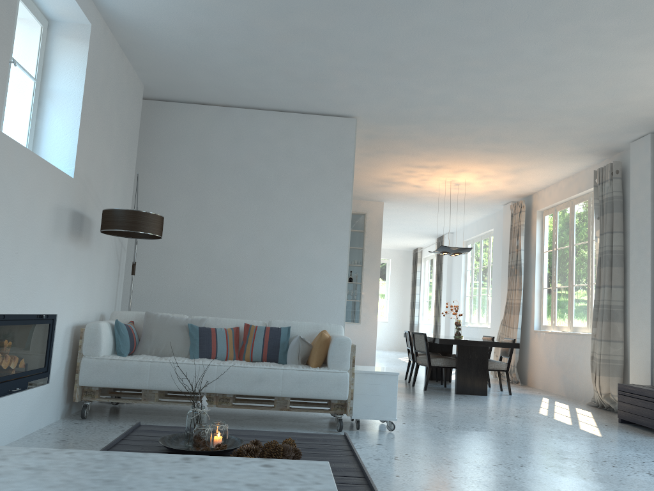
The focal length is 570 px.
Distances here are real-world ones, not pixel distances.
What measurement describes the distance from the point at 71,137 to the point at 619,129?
569 cm

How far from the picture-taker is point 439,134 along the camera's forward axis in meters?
6.98

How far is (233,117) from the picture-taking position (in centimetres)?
642

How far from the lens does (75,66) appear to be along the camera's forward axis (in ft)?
14.3

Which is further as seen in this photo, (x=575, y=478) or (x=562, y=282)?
(x=562, y=282)

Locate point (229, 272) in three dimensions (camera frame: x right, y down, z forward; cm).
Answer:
(-107, 21, 623)

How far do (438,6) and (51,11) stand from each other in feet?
9.48

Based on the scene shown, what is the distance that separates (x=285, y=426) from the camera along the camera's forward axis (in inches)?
184

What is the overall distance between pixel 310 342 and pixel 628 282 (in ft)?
13.9

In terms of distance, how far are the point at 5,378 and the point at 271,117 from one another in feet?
13.1

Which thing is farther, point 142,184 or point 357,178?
point 357,178

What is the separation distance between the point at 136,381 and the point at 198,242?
2.15 m

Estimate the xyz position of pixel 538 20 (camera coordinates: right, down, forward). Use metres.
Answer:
(1.59, -1.75, 4.27)

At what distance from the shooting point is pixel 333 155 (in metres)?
6.46

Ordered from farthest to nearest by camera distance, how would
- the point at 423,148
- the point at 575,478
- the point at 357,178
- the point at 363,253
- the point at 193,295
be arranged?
the point at 363,253
the point at 357,178
the point at 423,148
the point at 193,295
the point at 575,478

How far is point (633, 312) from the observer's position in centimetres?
650

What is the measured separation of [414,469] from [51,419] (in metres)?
2.66

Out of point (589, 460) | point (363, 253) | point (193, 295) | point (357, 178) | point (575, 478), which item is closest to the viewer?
point (575, 478)

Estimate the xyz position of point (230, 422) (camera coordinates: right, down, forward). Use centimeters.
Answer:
(-80, 140, 468)

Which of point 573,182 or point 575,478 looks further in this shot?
point 573,182

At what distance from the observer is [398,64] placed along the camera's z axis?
5159 millimetres

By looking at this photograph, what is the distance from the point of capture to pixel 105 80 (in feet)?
15.9

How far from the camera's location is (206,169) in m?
6.34
